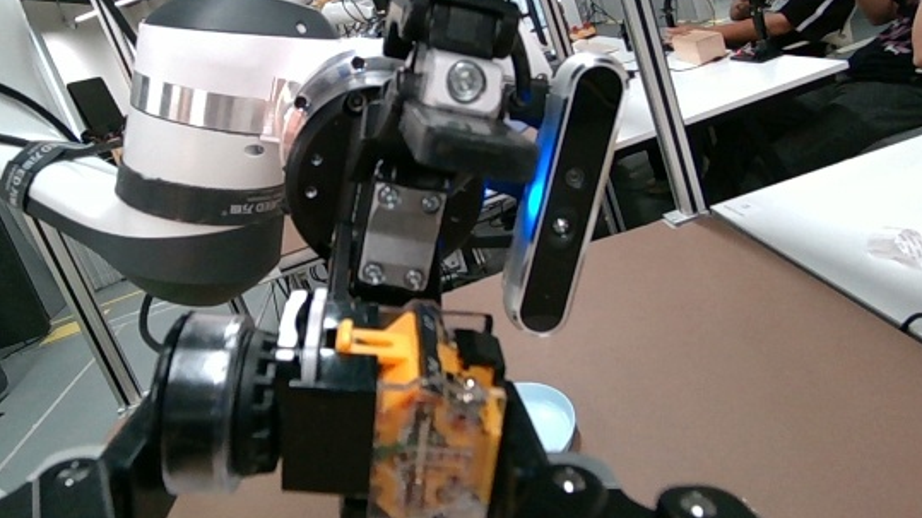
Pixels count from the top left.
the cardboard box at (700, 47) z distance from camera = 2.48 meters
